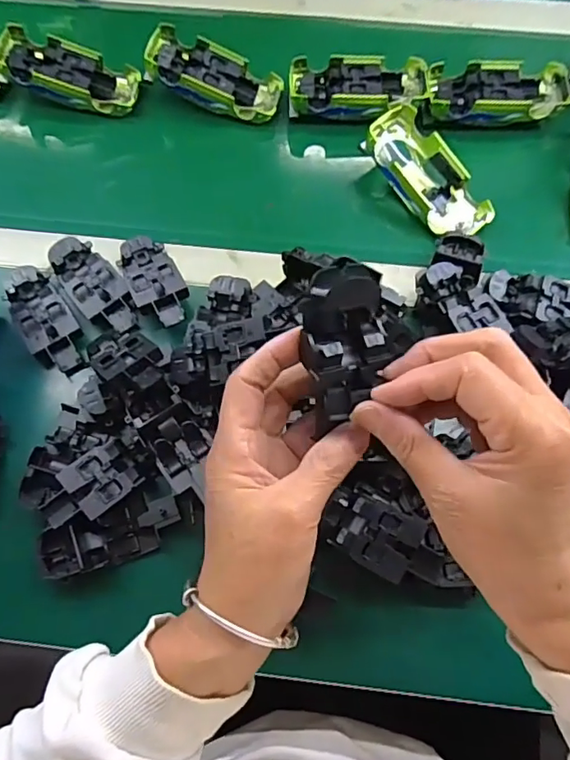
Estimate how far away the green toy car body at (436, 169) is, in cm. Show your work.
Edge pixels: (380, 115), (475, 235)
True size ≈ 14.0 cm
Size in the image = √((475 - 380)² + (235 - 115)²) = 153 px
Focal length ≈ 520 px
Distance = focal length × true size / size in the image = 520 × 14.0 / 153 = 47.6 cm
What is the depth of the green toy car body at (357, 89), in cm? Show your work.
Edge pixels: (288, 89), (426, 89)
True size ≈ 13.6 cm
Size in the image = 426 - 288 = 138 px
Distance = focal length × true size / size in the image = 520 × 13.6 / 138 = 51.2 cm
